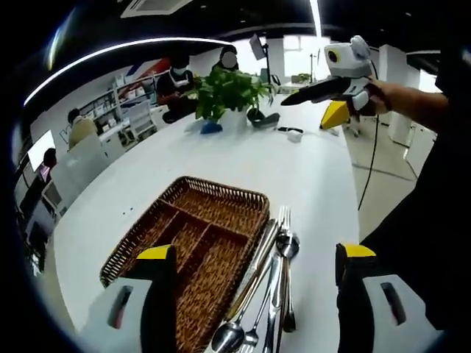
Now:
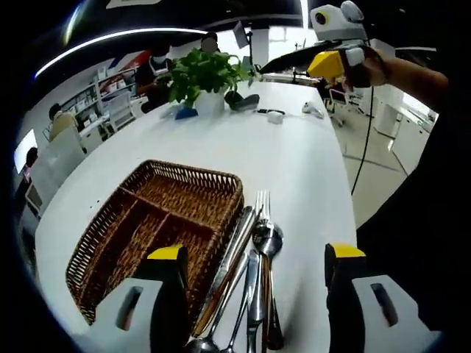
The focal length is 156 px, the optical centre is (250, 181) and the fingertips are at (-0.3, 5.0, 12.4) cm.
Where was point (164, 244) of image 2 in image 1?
[205, 248]
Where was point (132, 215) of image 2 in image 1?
[174, 224]
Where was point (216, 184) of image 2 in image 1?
[247, 200]
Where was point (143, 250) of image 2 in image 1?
[183, 253]
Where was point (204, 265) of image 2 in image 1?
[241, 263]
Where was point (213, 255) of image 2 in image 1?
[246, 256]
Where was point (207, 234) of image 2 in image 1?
[242, 240]
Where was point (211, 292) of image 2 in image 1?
[242, 285]
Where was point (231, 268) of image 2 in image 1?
[258, 267]
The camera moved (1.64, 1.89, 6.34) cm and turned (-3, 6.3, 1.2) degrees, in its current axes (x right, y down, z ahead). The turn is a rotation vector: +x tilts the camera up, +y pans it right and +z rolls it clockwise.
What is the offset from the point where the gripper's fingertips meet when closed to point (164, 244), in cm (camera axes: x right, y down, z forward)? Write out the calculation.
Same point in image 1: (205, 248)
Lens distortion: too large to triangulate
Estimated depth: about 19.2 cm
Right of the camera: about -12.8 cm
Down from the camera: about 9.4 cm
From the fingertips = (right, down, depth) - fingertips = (-12.8, 9.4, 19.2) - (-0.3, 5.0, 12.4) = (-12.5, 4.4, 6.8) cm
Would closing now pinch that exact spot? no
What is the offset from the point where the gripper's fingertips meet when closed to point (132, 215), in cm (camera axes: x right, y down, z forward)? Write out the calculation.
Same point in image 1: (174, 224)
Lens distortion: too large to triangulate
Estimated depth: about 21.0 cm
Right of the camera: about -20.6 cm
Down from the camera: about 6.1 cm
From the fingertips = (right, down, depth) - fingertips = (-20.6, 6.1, 21.0) - (-0.3, 5.0, 12.4) = (-20.3, 1.1, 8.6) cm
Would closing now pinch that exact spot? no
